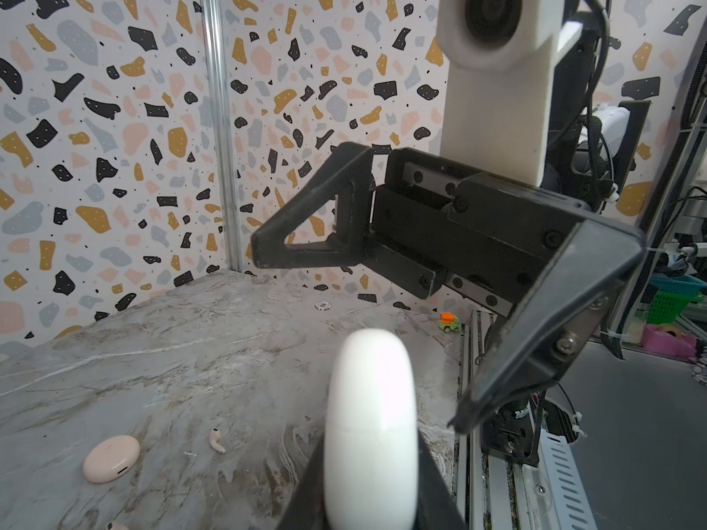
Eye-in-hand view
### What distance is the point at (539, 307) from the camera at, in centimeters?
8.5 centimeters

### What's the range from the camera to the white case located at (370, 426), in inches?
2.3 inches

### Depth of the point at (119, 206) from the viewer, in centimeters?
65.9 centimeters

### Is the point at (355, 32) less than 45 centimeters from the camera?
no

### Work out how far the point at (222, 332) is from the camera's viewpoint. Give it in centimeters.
61.0 centimeters

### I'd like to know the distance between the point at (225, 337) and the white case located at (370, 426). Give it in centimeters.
60.1 centimeters

